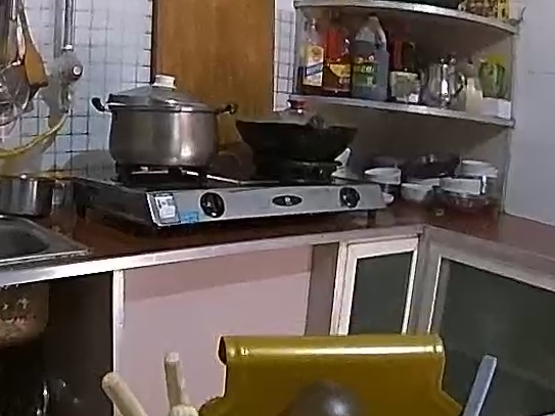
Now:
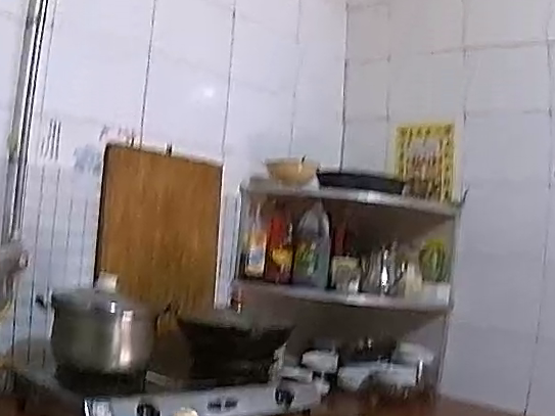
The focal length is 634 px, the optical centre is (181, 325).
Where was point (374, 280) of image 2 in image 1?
[434, 92]
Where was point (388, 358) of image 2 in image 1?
[451, 173]
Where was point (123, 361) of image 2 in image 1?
[184, 156]
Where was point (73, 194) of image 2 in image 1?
[124, 7]
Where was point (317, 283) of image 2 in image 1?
[377, 95]
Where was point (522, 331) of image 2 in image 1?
out of view
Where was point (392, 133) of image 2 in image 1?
out of view
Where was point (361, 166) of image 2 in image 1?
out of view
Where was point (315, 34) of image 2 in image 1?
out of view
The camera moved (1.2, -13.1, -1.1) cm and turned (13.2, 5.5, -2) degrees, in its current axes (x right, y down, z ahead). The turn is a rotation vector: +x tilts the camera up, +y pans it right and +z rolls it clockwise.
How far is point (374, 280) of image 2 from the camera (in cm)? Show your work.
Match in image 1: (434, 92)
Lens distortion: too large to triangulate
Estimated depth ≈ 198.3 cm
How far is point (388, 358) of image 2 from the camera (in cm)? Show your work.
Match in image 1: (451, 173)
Lens distortion: too large to triangulate
Estimated depth ≈ 210.6 cm
